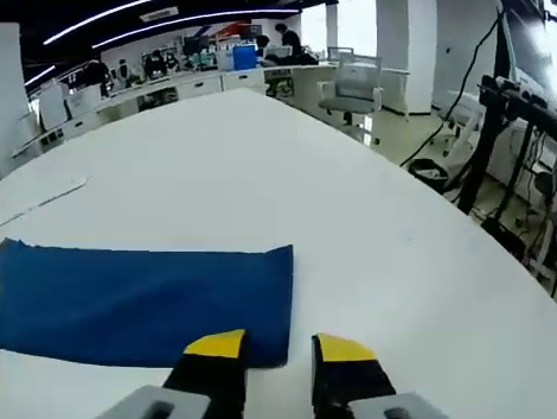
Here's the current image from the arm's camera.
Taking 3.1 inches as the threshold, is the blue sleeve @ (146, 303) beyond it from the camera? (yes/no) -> Yes
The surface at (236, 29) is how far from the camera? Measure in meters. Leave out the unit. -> 5.095
